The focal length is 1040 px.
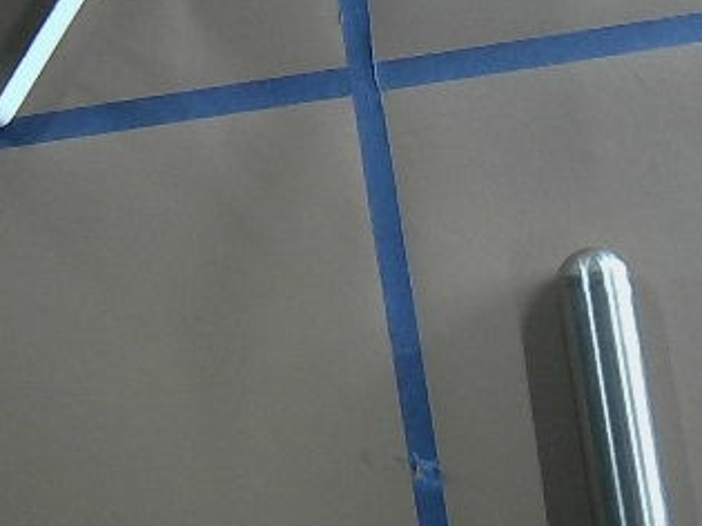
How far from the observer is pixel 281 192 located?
1.152 ft

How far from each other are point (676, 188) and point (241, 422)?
0.545 feet

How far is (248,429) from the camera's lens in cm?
34.8

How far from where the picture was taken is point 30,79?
35.1cm

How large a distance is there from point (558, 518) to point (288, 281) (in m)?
0.121

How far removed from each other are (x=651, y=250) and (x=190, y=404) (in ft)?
0.536

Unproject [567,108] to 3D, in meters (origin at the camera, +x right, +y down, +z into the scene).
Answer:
(0.073, -0.052, 0.348)

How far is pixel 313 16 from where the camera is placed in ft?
1.157

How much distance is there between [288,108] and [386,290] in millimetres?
69

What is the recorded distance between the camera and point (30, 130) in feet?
1.165

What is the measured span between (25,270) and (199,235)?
0.194 feet

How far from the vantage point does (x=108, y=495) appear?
349 mm

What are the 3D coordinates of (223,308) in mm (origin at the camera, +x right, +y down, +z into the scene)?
(-42, 15, 350)

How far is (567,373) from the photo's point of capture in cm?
34.4

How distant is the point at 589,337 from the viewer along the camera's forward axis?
0.332 m

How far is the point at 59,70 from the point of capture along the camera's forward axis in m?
0.356

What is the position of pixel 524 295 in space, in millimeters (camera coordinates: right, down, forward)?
(59, 11, 346)

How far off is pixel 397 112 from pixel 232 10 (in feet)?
0.212
